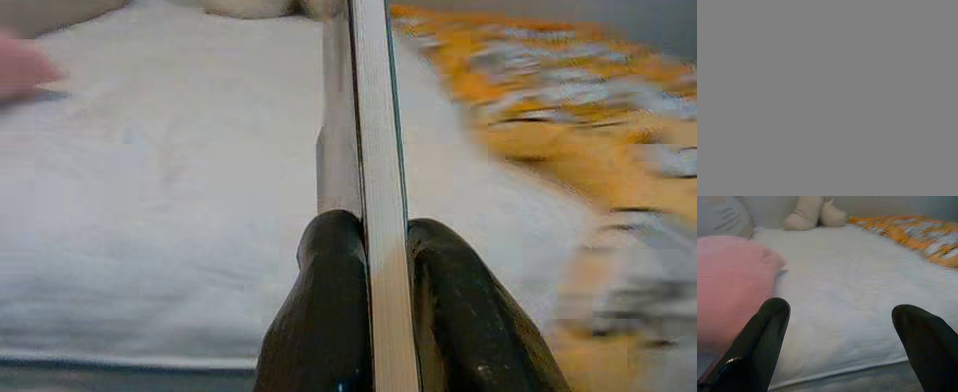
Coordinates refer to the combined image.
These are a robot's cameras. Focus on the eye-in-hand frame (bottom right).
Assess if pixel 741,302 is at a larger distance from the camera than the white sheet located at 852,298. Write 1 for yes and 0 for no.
0
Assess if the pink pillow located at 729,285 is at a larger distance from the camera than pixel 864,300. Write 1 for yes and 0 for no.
0
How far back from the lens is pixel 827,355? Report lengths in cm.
roughly 35.4 cm
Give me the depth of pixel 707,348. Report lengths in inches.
roughly 10.0 in
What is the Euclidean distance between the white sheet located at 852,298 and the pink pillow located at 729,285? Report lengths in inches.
roughly 11.9 in
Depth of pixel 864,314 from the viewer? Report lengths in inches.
roughly 16.3 in
